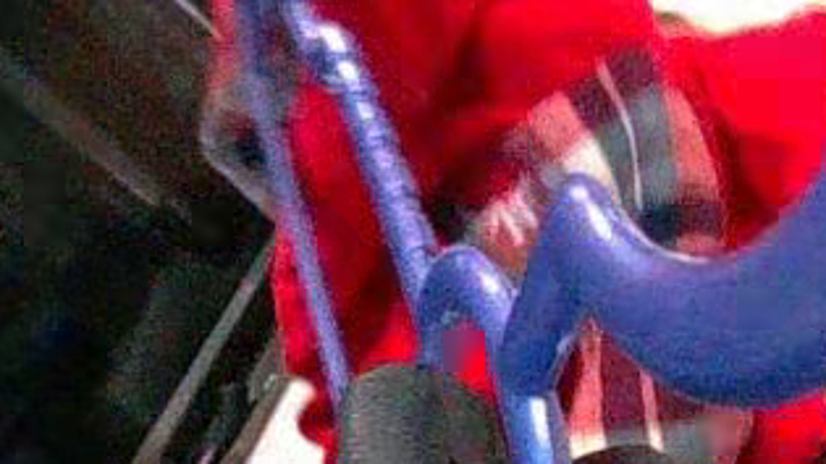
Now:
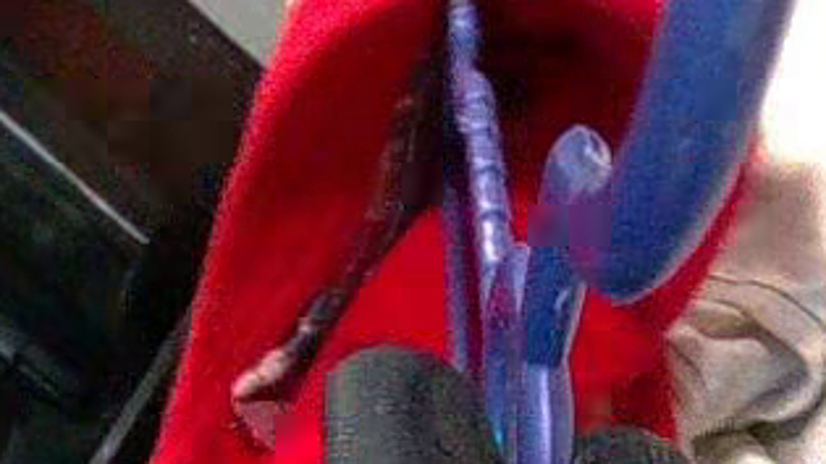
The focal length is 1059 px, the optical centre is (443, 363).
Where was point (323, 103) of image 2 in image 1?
moved
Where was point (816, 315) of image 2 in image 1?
out of view
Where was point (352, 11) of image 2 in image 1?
moved
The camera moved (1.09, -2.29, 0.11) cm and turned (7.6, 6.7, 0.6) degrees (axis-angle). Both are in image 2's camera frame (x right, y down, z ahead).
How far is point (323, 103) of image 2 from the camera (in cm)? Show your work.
Match in image 1: it moved, so can't triangulate
Depth by eye ≈ 21.5 cm
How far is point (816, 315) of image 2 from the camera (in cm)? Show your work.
Match in image 1: out of view, so can't triangulate
Depth by eye ≈ 25.2 cm
